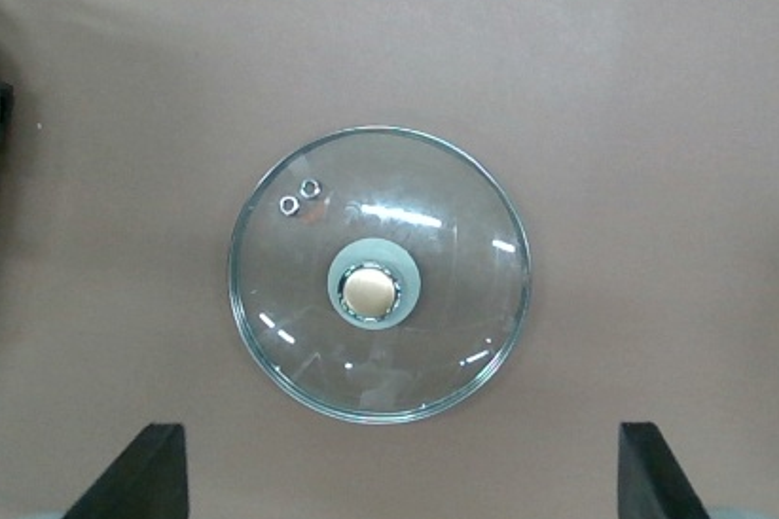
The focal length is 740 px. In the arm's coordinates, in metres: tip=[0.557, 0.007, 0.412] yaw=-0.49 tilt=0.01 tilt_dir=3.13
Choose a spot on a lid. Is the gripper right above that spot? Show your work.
Lid: pixel (380, 256)
Spot straight below the gripper: (444, 190)
Offset right in the image ≈ -0.049 m
Offset up in the image ≈ -0.046 m
Image right, in the arm's axes = (cos(yaw), sin(yaw)) = (cos(-0.49), sin(-0.49)) = (0.882, -0.471)
Image up, in the arm's axes = (-sin(yaw), cos(yaw)) = (0.471, 0.882)
Move = offset right · image right + offset up · image up = -0.049 · (0.882, -0.471) + (-0.046) · (0.471, 0.882) = (-0.065, -0.017) m
Goal = tip + move = (0.557, 0.007) + (-0.065, -0.017) = (0.492, -0.010) m
Distance to move = √((-0.065)² + (-0.017)²) = 0.067 m
Lined up (within 0.02 m)? 0.067 ≥ 0.02, so no
